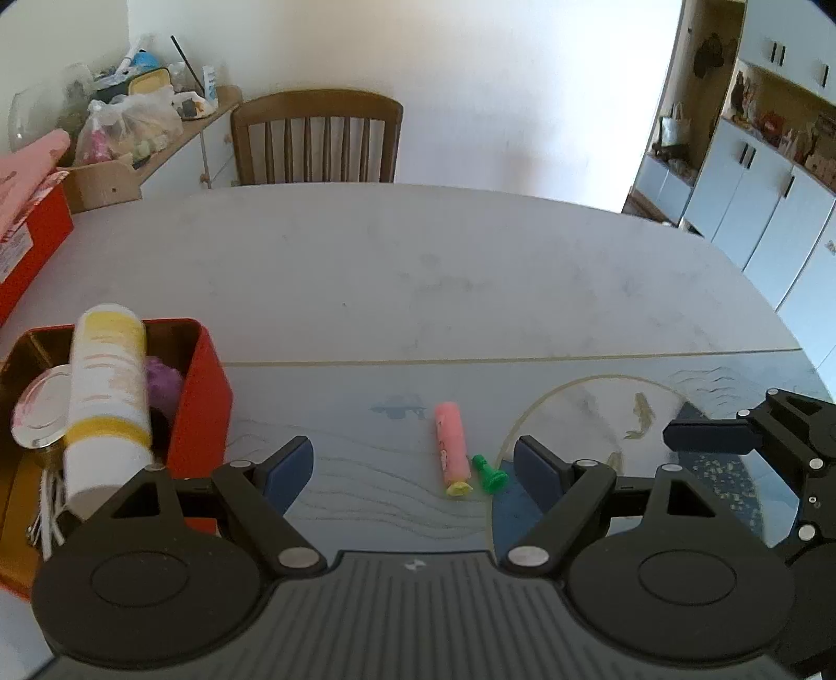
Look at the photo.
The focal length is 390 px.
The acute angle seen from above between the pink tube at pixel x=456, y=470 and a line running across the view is 86 degrees.
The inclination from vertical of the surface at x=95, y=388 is 75 degrees.
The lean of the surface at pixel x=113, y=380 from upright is 55 degrees.
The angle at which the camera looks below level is 46 degrees.
